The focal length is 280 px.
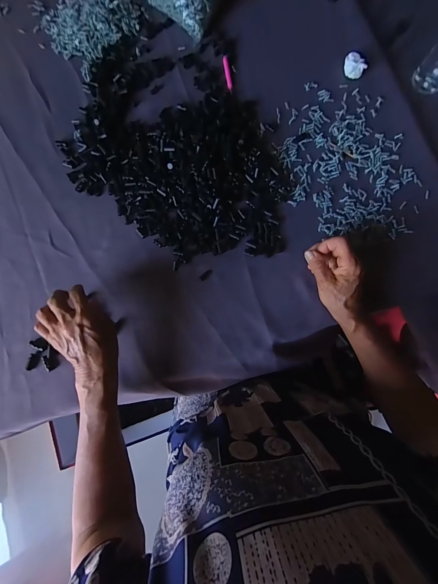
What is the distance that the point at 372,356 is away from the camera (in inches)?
15.21

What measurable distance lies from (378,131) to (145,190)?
420 millimetres

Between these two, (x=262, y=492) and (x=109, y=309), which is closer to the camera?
(x=262, y=492)

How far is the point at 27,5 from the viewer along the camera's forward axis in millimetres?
527

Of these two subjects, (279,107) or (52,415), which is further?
(279,107)

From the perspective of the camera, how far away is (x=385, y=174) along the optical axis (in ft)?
1.56

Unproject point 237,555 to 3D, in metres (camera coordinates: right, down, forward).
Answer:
(0.012, 0.177, 0.186)

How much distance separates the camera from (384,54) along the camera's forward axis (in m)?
0.51

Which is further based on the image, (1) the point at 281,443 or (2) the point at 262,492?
(1) the point at 281,443

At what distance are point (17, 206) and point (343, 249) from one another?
0.52 meters

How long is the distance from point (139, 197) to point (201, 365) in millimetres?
287

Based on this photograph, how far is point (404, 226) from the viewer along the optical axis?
0.46m

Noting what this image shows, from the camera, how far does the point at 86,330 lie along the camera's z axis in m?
0.34

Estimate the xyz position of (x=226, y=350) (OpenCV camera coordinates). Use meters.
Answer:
(0.012, 0.088, 0.422)

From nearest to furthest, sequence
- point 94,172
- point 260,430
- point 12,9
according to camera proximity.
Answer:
1. point 260,430
2. point 94,172
3. point 12,9

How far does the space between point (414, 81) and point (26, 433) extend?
6.378ft

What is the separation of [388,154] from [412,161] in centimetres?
4.3

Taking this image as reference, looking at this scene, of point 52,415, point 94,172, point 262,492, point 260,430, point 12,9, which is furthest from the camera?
point 12,9

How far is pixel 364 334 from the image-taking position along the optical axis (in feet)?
1.26

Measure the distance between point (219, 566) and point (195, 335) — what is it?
0.27m

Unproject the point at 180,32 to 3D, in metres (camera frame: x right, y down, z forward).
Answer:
(-0.072, -0.484, 0.515)

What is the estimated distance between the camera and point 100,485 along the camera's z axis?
0.32 metres

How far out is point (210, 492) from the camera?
0.777 ft
